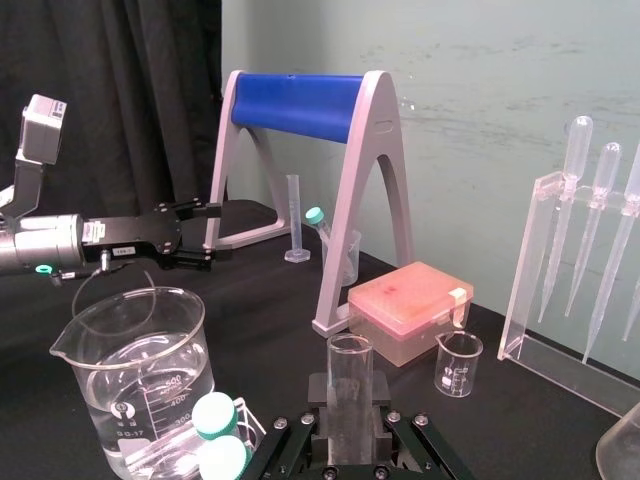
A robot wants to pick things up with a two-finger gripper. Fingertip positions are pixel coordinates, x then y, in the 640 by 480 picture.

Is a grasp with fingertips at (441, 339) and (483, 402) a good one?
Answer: Yes

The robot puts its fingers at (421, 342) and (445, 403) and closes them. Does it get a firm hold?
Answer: No

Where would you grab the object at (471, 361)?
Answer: [[421, 360], [490, 376]]

